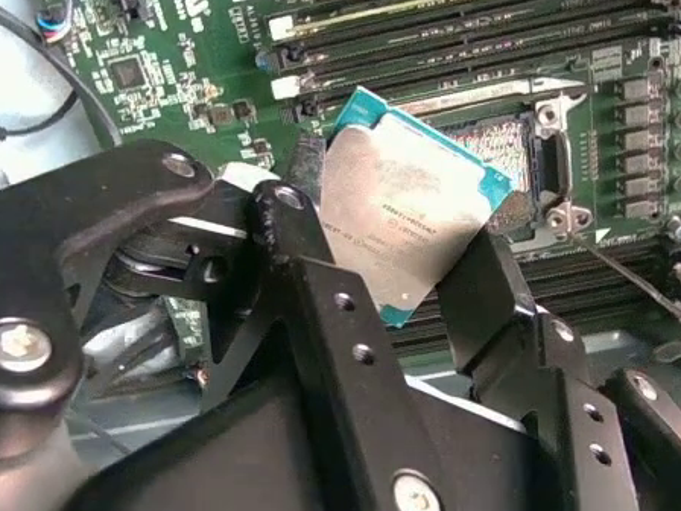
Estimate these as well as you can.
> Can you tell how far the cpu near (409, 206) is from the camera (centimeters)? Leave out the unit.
13.8
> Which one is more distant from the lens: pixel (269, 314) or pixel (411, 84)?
pixel (411, 84)
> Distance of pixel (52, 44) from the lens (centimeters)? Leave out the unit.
22.2
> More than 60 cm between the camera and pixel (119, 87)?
no
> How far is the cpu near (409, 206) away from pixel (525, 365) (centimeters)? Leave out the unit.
4.5
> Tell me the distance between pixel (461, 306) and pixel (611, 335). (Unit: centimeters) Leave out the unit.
18.3
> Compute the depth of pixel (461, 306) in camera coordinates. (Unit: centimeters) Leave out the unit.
14.2
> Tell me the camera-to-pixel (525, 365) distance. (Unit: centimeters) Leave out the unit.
11.2
